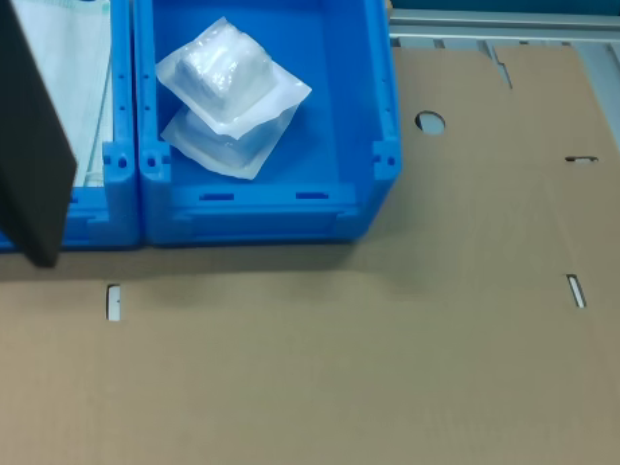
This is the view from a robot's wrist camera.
What's the camera depth reading for the point at (409, 164) (centimetres)? A rough figure will do. Return JSON.
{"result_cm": 63}
What's the camera depth reading for the point at (314, 81) (centimetres)? A rough figure will do. Return JSON.
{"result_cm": 63}
What's the camera depth reading for the point at (311, 196) (centimetres)? A rough figure will do. Return JSON.
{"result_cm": 53}
What's the camera depth reading for the point at (566, 30) (centimetres)? A rough figure will do. Return JSON.
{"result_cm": 76}
What's the camera depth reading for the point at (279, 428) (centimetres)? A rough figure will do. Return JSON.
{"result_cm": 49}
What's the camera depth reading for the point at (166, 362) (centimetres)? A rough figure will do. Return JSON.
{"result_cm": 50}
How far is the point at (256, 348) from where the picture was taken (centimetres)? A rough figure will do. Return JSON.
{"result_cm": 52}
